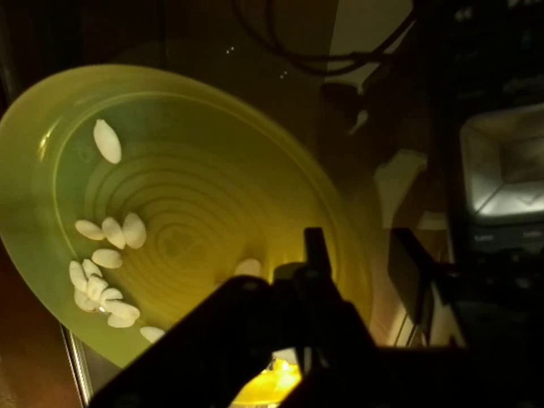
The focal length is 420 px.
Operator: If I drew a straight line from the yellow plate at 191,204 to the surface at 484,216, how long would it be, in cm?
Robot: Around 12.3 centimetres.
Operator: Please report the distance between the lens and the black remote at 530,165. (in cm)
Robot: Around 11.6 centimetres.
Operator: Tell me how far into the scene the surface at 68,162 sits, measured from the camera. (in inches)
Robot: Around 7.9 inches.
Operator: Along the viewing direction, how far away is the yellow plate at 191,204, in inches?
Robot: Around 7.6 inches.
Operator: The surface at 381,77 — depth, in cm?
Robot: Around 14.9 centimetres.
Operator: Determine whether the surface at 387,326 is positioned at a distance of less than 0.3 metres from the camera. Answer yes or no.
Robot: Yes.
